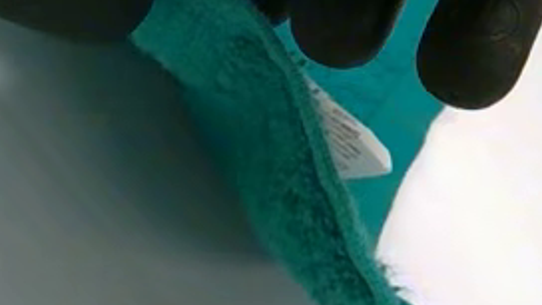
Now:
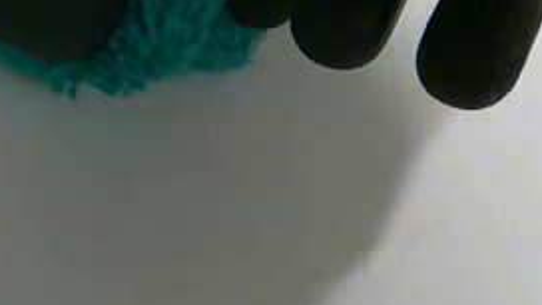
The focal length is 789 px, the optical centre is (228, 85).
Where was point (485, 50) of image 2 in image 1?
on the gripper
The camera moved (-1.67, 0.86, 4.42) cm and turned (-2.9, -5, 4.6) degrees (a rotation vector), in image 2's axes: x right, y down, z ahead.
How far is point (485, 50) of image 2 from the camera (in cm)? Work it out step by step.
Same point in image 1: it moves with the camera, so can't triangulate
Depth by eye ≈ 11.3 cm
